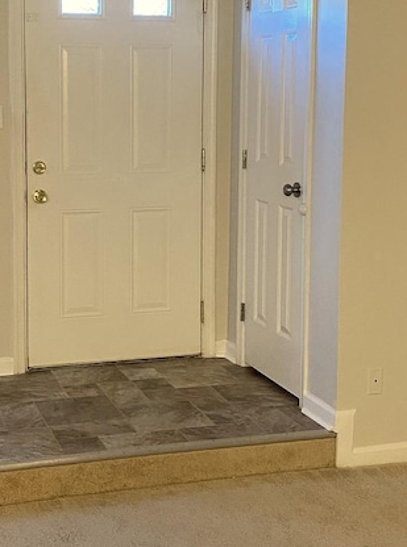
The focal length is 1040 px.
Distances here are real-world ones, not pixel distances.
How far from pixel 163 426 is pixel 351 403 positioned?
738 millimetres

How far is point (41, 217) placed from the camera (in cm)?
481

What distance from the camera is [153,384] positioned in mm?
4674

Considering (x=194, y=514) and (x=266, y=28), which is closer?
(x=194, y=514)

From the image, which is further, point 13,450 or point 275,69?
point 275,69

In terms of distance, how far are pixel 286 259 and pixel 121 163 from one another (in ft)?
3.20

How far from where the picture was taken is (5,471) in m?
3.65

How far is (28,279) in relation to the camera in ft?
15.8

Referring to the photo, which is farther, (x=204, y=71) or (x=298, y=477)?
(x=204, y=71)

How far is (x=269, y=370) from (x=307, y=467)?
29.1 inches

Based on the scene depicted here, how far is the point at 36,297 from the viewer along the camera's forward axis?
15.9 feet

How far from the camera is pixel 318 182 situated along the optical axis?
4.15 m

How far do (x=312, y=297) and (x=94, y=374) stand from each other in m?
1.19

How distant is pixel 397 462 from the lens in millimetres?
4177

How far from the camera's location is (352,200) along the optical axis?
13.0ft

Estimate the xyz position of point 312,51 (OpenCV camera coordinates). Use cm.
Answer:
(43, -88, 413)

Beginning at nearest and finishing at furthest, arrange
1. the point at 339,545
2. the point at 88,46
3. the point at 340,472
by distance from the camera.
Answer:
the point at 339,545
the point at 340,472
the point at 88,46

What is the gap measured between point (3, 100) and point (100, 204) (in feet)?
2.20

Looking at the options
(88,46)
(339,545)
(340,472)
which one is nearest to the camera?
(339,545)

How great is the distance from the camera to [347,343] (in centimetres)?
404

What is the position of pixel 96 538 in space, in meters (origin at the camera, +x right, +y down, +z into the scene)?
(-0.35, 0.87, 3.40)

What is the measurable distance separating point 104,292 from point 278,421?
1215 millimetres

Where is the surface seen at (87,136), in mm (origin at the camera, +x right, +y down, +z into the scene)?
(-543, -645, 4842)
